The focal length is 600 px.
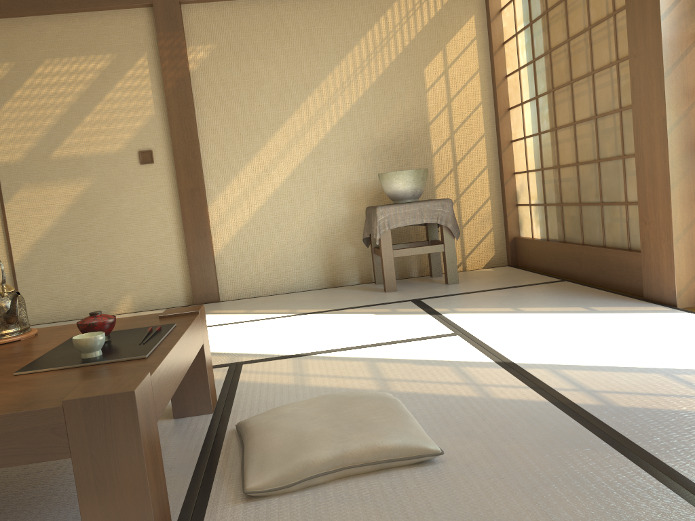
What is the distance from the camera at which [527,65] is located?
14.0 ft

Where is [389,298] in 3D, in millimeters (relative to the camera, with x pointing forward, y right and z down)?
(3889, 270, 243)

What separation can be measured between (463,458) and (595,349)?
3.37 feet

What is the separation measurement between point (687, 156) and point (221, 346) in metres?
2.37

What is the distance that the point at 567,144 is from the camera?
3.84 meters

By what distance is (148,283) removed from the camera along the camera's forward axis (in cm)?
459

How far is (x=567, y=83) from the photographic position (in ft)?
12.2

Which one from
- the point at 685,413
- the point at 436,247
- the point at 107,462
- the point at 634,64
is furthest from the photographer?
the point at 436,247

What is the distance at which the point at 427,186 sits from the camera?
15.6 feet

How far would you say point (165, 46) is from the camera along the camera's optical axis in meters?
4.38

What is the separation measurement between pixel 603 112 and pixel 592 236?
0.74 meters

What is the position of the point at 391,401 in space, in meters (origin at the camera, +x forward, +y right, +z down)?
(1.69, 0.12, 0.39)

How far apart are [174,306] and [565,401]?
11.4 ft

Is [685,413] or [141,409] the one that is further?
[685,413]

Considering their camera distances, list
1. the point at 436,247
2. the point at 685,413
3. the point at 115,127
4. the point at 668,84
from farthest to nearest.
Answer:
the point at 115,127
the point at 436,247
the point at 668,84
the point at 685,413

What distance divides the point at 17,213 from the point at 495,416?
404 centimetres

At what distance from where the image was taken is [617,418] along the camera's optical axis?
1.60m

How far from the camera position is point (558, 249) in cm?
404

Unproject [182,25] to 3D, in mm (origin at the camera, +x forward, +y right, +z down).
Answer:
(4381, -1203, -1712)

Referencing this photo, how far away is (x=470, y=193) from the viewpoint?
4797mm

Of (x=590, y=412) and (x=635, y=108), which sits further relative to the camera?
(x=635, y=108)

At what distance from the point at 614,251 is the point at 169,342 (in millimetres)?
2654
